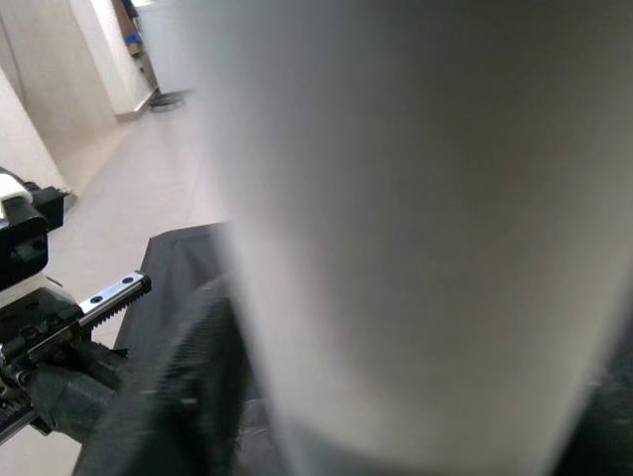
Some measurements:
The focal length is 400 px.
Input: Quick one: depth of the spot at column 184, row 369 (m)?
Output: 0.062 m
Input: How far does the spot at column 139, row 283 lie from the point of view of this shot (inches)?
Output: 10.9 in
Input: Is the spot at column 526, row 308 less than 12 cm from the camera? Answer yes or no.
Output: Yes
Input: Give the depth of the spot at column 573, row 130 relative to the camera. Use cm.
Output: 4.0 cm
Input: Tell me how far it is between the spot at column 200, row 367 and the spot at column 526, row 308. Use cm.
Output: 4.8 cm
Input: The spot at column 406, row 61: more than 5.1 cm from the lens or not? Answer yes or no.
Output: No
